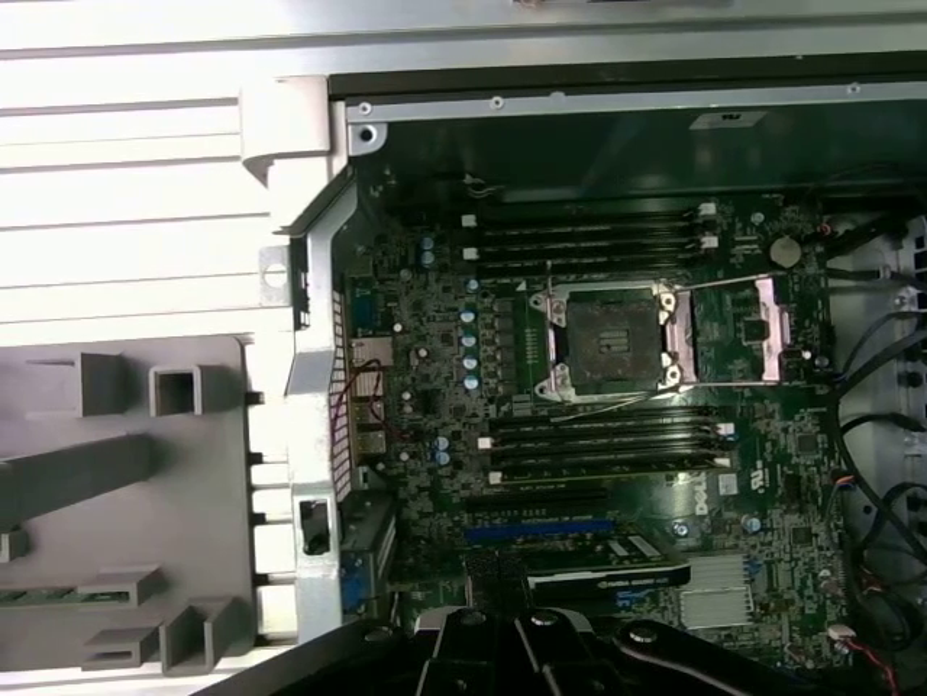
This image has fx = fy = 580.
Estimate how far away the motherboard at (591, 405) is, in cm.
36.4
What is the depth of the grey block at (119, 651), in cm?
33.6
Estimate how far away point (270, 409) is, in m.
0.38
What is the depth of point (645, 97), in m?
0.22
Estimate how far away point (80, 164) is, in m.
0.38
